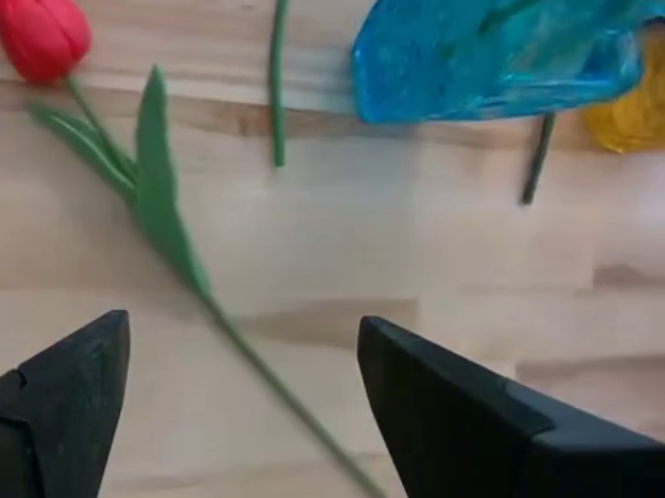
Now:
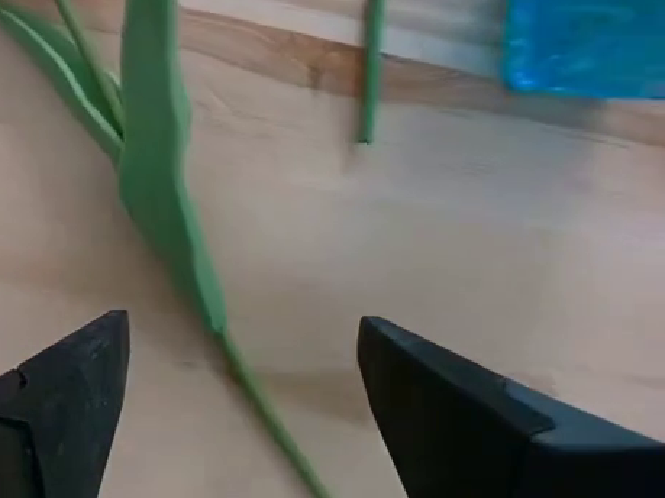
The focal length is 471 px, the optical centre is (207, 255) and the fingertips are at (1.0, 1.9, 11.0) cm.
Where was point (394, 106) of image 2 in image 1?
[295, 140]
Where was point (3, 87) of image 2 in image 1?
[50, 162]
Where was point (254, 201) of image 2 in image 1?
[217, 212]
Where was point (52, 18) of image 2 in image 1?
[76, 113]
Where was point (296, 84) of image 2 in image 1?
[232, 134]
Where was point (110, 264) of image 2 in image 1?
[128, 267]
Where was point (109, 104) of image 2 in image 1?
[120, 164]
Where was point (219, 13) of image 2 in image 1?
[181, 95]
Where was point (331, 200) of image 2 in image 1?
[265, 204]
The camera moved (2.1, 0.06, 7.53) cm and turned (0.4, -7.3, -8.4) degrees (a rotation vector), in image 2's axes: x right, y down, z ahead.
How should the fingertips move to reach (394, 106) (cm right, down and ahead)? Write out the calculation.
Match in image 1: (295, 140)
Lens distortion: small
Corrected for the turn = (295, 140) rotated by (-0.4, 7.3, 8.4) degrees = (375, 159)
Parallax in y = 159 - 106 = 53 px
Pixels from centre = 159 - 255 = -96 px
Depth = (focal length * move down - pixels from centre * move ahead) / parallax = (471 * 0.06 - (-96) * 7.53) / 53 = (28.26 - (-722.88)) / 53 = 751.14 / 53 = 14.2 cm
Right of the camera = (x - centre x) * depth / focal length = (394 - 207) * 14.2 / 471 = 5.6 cm
Down from the camera = (y - centre y) * depth / focal length = (106 - 255) * 14.2 / 471 = -4.5 cm
From the fingertips = (right, down, depth) - fingertips = (5.6, -4.5, 14.2) - (1.0, 1.9, 11.0) = (4.6, -6.4, 3.2) cm
Is that point where the fingertips would close? no
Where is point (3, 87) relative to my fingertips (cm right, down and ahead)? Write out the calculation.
Match in image 1: (50, 162)
Lens distortion: small
Corrected for the turn = (50, 162) rotated by (-0.4, 7.3, 8.4) degrees = (129, 151)
Parallax in x = 129 - 3 = 126 px
Pixels from centre = 129 - 207 = -78 px
Depth = (focal length * move right - pixels from centre * move ahead) / parallax = (471 * 2.1 - (-78) * 7.53) / 126 = (989.1 - (-587.34)) / 126 = 1576.44 / 126 = 12.5 cm
Right of the camera = (x - centre x) * depth / focal length = (3 - 207) * 12.5 / 471 = -5.4 cm
Down from the camera = (y - centre y) * depth / focal length = (87 - 255) * 12.5 / 471 = -4.5 cm
From the fingertips = (right, down, depth) - fingertips = (-5.4, -4.5, 12.5) - (1.0, 1.9, 11.0) = (-6.4, -6.4, 1.5) cm
Is that point where the fingertips would close? no
